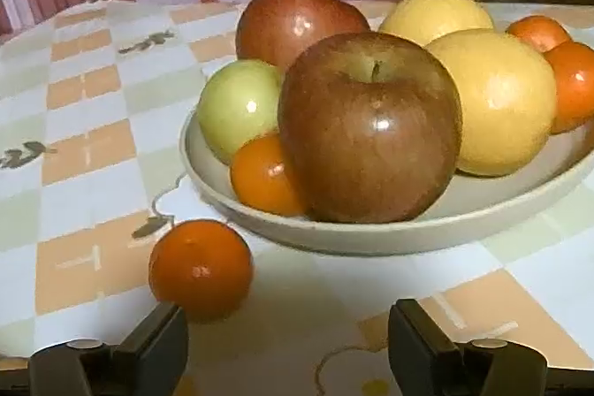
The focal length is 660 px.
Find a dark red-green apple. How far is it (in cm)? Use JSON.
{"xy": [369, 110], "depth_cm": 19.6}
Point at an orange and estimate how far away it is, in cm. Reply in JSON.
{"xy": [202, 265], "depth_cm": 21.9}
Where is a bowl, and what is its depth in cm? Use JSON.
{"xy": [458, 217], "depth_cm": 20.7}
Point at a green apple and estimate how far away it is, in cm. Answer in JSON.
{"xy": [237, 110], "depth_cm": 28.1}
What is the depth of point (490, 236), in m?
0.236
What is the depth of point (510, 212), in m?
0.211
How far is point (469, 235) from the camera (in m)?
0.218
